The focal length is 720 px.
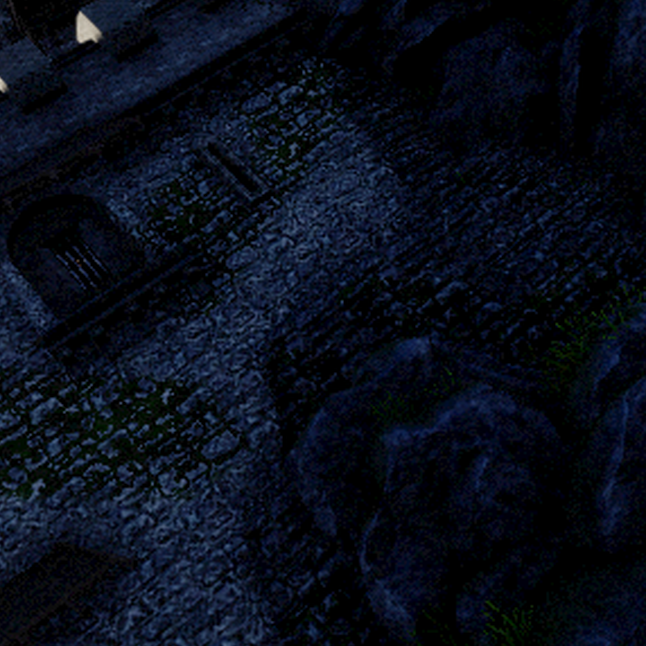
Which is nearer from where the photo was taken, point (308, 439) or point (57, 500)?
point (308, 439)

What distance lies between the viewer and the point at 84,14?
2077 cm

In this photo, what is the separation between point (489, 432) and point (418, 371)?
2328 mm

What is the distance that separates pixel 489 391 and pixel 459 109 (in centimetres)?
1055

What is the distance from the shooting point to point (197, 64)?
2100 centimetres

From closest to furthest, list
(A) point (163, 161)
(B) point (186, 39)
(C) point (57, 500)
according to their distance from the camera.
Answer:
(C) point (57, 500) < (A) point (163, 161) < (B) point (186, 39)

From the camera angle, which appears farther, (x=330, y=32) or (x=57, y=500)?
(x=330, y=32)

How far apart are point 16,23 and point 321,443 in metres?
23.4

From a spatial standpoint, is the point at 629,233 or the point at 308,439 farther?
the point at 629,233

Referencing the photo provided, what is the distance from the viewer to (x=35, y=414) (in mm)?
15614

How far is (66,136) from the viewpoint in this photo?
19.2 meters

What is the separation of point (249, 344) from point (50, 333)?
15.1 feet

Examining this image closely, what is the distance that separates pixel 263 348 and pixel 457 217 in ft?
19.8

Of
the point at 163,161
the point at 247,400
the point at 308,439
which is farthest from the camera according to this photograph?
the point at 163,161

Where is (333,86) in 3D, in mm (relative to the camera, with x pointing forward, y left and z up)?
(21572, -147, 6337)

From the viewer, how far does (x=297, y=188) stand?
19688mm

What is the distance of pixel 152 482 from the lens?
49.7 ft

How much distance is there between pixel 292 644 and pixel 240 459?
413 cm

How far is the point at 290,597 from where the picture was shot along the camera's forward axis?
13946 mm

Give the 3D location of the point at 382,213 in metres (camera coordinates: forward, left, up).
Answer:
(19.58, -1.43, 2.65)

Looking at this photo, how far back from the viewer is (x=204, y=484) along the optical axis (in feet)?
50.1

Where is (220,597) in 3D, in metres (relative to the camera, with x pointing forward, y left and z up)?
(14.06, 2.10, -5.66)

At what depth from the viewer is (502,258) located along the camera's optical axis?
18.6m
